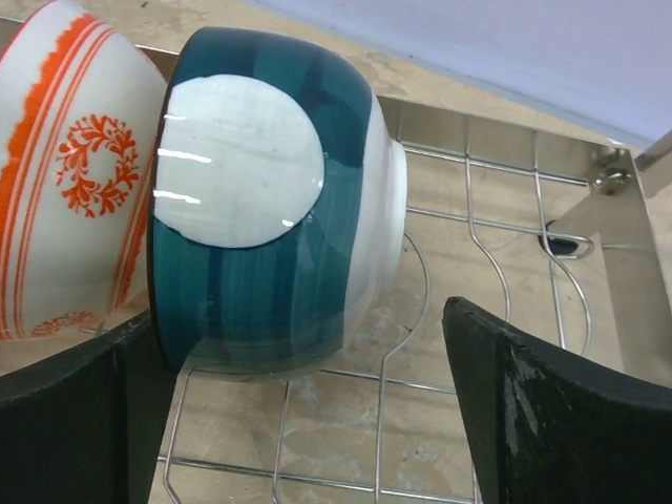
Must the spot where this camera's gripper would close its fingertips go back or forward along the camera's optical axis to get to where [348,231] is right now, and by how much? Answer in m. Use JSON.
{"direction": "back", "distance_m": 0.043}

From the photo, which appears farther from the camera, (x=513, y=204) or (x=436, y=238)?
(x=513, y=204)

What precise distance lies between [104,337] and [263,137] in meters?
0.060

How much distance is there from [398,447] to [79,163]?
18.3cm

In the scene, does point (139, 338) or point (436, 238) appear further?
point (436, 238)

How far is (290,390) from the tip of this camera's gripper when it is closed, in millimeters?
87

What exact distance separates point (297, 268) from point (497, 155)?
0.182m

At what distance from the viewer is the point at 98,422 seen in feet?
0.289

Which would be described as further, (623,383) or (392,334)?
(392,334)

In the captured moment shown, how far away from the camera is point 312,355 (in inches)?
4.58

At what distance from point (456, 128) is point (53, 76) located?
185 mm

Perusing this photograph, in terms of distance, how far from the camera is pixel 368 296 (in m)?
0.118

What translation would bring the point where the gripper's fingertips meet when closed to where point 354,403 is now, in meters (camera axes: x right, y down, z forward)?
(0.016, 0.057, 0.074)

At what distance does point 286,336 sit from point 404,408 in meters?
0.139

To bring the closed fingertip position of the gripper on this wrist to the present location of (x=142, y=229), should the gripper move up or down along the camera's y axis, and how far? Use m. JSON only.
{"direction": "up", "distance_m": 0.024}

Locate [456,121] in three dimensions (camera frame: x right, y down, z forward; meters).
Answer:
(0.061, -0.066, 0.235)

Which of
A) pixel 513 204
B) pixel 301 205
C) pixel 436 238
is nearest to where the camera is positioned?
pixel 301 205

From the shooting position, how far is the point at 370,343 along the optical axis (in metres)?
0.237

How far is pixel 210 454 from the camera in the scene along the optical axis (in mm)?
201

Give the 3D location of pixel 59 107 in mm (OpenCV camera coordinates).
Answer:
(-67, -35, 108)

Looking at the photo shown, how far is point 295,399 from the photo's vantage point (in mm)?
218

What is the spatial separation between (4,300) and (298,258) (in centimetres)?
7.9

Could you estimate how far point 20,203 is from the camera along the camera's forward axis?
0.105 meters

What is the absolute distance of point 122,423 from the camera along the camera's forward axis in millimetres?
99

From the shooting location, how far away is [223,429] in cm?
20.6

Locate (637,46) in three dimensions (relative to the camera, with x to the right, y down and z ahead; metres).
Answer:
(0.202, -0.138, 0.312)

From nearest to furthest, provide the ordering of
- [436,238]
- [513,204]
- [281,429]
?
[281,429] → [436,238] → [513,204]
